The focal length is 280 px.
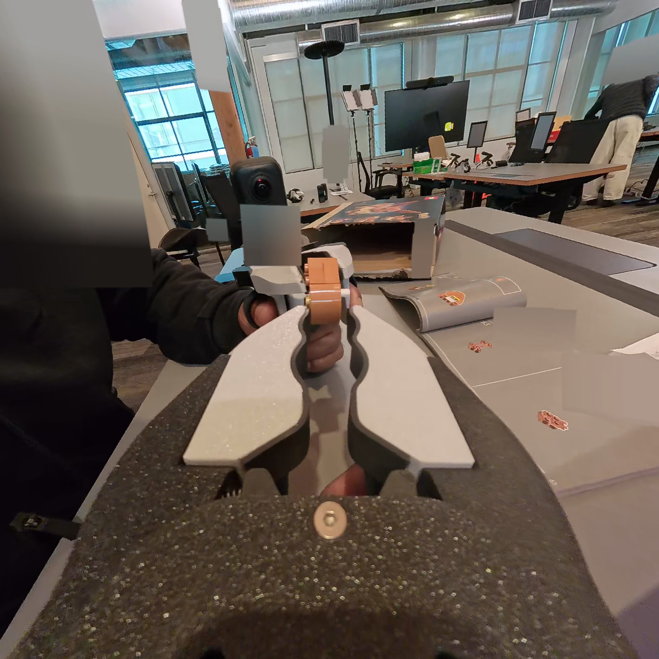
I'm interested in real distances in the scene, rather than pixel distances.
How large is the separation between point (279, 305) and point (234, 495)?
13.1cm

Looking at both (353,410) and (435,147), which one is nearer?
(353,410)

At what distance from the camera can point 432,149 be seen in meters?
3.161

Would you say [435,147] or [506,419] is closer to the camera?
[506,419]

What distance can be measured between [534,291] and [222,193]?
91.94 inches

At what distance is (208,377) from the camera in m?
0.085

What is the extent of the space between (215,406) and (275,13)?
227.31 inches

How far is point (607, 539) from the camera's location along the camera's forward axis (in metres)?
0.150

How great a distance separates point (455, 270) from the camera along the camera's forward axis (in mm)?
475

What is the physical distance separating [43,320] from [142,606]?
0.277m

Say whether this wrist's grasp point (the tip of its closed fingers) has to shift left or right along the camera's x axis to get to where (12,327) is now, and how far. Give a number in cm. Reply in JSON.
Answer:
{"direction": "left", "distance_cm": 22.8}

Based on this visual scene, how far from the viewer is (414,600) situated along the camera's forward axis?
4.1 centimetres

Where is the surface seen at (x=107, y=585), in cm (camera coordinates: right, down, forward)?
(-3.3, 3.9, 4.2)

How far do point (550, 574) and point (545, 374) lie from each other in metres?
0.257

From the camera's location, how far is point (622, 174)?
328.1 centimetres

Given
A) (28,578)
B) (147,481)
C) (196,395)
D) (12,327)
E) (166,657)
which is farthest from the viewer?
(12,327)

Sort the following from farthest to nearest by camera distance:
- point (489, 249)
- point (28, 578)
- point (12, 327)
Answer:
1. point (489, 249)
2. point (12, 327)
3. point (28, 578)

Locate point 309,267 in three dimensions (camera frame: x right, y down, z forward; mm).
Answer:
(-10, -33, 147)

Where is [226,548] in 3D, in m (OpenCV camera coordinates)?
(-0.017, 0.036, 0.046)

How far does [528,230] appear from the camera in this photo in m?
0.599

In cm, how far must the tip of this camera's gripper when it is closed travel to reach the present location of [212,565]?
11.2

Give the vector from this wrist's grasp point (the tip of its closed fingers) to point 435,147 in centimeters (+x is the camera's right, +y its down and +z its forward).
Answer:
(119.8, -204.7, 298.4)

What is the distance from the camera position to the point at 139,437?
0.067 metres

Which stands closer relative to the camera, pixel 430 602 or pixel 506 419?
pixel 430 602

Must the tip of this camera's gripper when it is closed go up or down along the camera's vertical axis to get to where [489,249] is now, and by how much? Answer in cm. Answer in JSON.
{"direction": "up", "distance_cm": 14.4}

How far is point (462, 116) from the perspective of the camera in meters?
4.833

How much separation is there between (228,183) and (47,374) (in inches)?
97.19
